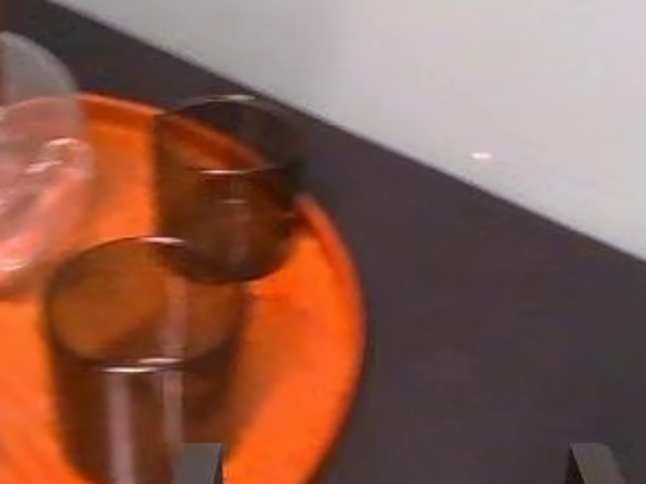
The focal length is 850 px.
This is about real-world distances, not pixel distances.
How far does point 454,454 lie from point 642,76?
209 mm

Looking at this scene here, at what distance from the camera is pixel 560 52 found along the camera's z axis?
421 mm

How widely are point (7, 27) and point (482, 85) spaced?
13.36 inches

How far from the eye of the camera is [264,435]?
1.018ft

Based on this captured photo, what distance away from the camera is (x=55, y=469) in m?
0.29

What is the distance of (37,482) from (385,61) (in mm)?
303

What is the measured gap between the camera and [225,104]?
384 mm

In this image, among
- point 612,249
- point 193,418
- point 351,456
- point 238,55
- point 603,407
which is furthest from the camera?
point 238,55

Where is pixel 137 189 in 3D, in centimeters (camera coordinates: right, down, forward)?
(-9.3, -2.7, 43.3)

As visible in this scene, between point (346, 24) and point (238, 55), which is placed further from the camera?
point (238, 55)

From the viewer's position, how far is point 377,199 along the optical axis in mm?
453

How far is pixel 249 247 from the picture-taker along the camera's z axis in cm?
36.8

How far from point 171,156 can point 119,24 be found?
302 mm

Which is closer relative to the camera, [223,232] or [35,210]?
[35,210]

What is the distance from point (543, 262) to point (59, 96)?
23.8cm

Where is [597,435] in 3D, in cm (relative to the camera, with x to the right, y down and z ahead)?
(10.7, 7.5, 32.8)

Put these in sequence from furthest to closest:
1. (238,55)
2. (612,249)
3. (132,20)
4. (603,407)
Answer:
1. (132,20)
2. (238,55)
3. (612,249)
4. (603,407)

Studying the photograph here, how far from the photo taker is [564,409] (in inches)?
13.35

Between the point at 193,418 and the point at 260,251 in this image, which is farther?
the point at 260,251

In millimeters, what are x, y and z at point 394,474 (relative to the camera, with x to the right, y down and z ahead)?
(26, 83, 306)

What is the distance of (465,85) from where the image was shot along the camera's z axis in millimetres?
463

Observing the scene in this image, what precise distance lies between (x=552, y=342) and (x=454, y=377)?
5.3 centimetres

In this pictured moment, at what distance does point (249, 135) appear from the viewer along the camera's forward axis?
390 mm
